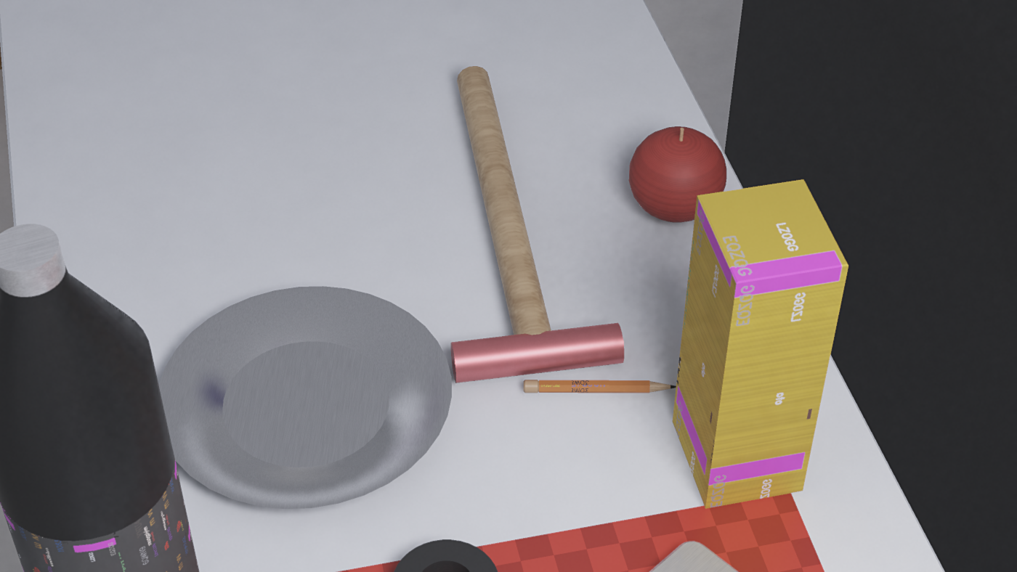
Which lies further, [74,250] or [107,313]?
[74,250]

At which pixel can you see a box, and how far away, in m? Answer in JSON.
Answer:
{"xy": [755, 340], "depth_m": 0.932}

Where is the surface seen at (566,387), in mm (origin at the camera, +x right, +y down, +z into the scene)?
(37, 65, 1096)

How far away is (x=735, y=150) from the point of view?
6.035 ft

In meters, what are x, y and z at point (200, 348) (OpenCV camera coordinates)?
(-0.201, 0.041, 1.111)

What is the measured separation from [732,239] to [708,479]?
0.17 m

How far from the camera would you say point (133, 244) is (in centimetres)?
119.7

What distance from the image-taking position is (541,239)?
47.32 inches

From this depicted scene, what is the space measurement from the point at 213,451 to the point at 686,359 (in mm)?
297

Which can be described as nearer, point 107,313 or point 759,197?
point 107,313

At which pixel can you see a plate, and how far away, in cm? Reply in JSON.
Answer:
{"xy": [305, 397], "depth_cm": 109.3}

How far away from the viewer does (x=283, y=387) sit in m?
1.10

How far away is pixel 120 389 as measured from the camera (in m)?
0.78

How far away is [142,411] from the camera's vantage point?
80.1 centimetres

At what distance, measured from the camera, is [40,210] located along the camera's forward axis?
122.2 centimetres

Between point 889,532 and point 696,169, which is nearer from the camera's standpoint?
point 889,532

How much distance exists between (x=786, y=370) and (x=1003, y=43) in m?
0.39

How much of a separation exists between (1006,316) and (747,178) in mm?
563

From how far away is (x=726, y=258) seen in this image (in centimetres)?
90.9
